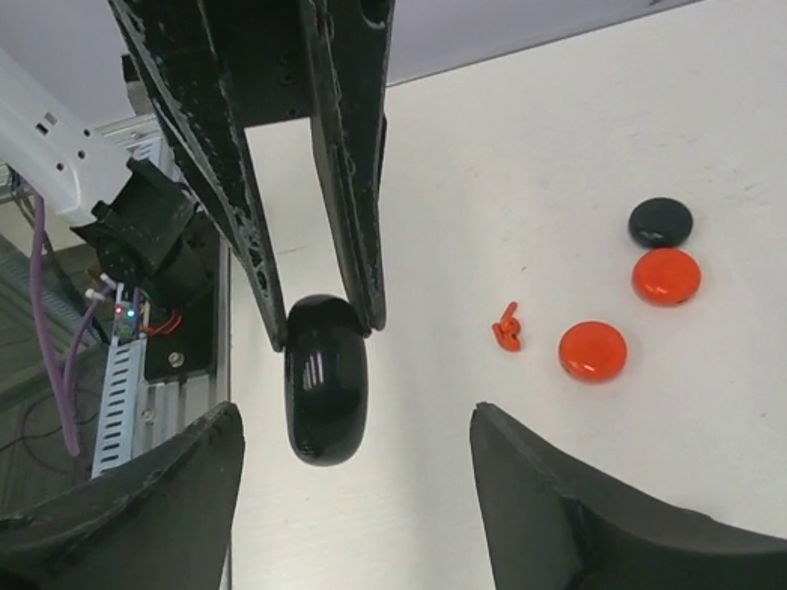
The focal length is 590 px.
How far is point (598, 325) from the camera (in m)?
0.447
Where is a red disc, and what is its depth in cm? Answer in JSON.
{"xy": [593, 351], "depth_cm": 43.8}
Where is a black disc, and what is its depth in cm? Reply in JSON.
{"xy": [659, 223], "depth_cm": 47.9}
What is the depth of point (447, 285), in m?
0.518
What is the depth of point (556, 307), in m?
0.484
